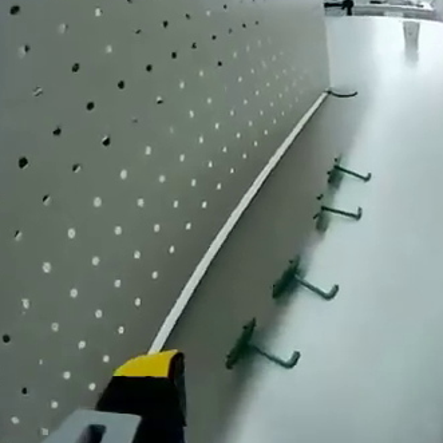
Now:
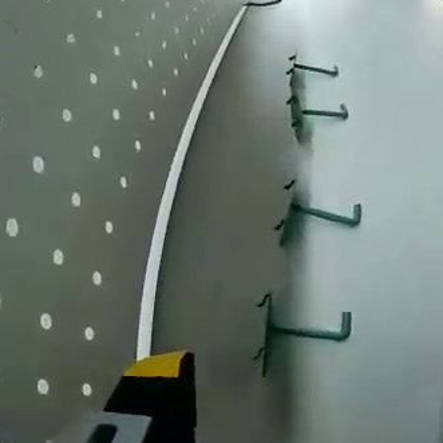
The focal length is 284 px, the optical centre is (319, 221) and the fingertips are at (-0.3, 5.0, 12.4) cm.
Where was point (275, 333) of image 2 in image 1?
[247, 347]
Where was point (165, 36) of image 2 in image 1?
[234, 109]
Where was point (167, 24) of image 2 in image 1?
[240, 97]
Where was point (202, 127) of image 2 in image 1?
[245, 218]
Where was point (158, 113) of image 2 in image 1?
[209, 199]
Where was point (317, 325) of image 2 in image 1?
[274, 352]
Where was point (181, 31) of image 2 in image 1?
[253, 109]
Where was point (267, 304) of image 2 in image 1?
[250, 328]
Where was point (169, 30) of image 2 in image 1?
[239, 102]
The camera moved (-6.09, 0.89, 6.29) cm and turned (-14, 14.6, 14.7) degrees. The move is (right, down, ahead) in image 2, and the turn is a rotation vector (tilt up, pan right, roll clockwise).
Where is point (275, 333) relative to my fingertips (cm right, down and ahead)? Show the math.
Same point in image 1: (247, 347)
Lens distortion: large, but it mostly cancels out here
With the camera's turn undone = (247, 347) rotated by (14, -14.6, -14.7) degrees = (201, 301)
Parallax in x = 201 - 275 = -74 px
Pixels from centre = 201 - 319 = -118 px
Depth = (focal length * move right - pixels from centre * move ahead) / parallax = (284 * (-6.09) - (-118) * 6.29) / (-74) = (-1729.56 - (-742.22)) / (-74) = -987.34 / (-74) = 13.3 cm
Right of the camera ≈ -2.2 cm
Down from the camera ≈ 5.7 cm
From the fingertips = (right, down, depth) - fingertips = (-2.2, 5.7, 13.3) - (-0.3, 5.0, 12.4) = (-1.9, 0.7, 0.9) cm
Between the fingers? maybe
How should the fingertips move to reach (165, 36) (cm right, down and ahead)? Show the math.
Same point in image 1: (234, 109)
Lens distortion: too large to triangulate
Depth by eye ≈ 14.5 cm
Right of the camera ≈ -10.8 cm
Down from the camera ≈ -12.9 cm
From the fingertips = (right, down, depth) - fingertips = (-10.8, -12.9, 14.5) - (-0.3, 5.0, 12.4) = (-10.5, -17.9, 2.1) cm
Between the fingers? no
